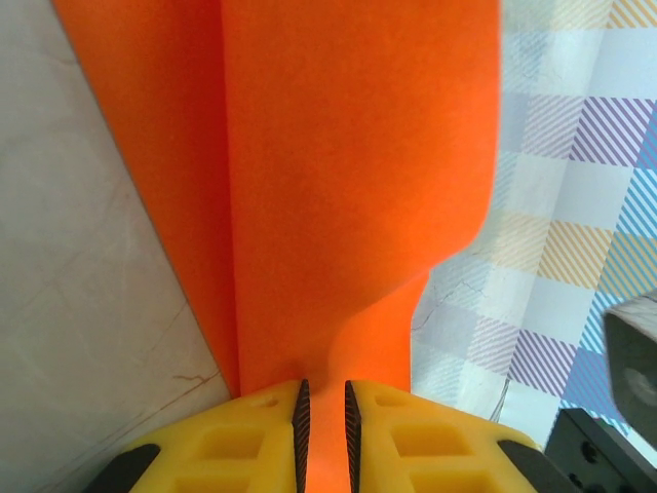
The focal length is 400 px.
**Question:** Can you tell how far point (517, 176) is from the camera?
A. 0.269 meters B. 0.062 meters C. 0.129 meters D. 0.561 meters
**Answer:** A

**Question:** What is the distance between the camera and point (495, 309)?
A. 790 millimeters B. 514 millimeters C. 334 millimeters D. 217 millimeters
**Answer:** C

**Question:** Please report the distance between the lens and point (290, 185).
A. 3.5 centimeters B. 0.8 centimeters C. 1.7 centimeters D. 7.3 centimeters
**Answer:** D

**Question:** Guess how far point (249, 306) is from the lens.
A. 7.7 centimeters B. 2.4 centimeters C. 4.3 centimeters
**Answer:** A

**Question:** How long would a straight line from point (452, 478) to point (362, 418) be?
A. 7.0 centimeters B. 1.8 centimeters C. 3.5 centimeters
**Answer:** B

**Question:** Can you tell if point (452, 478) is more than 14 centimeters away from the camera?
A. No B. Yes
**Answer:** A

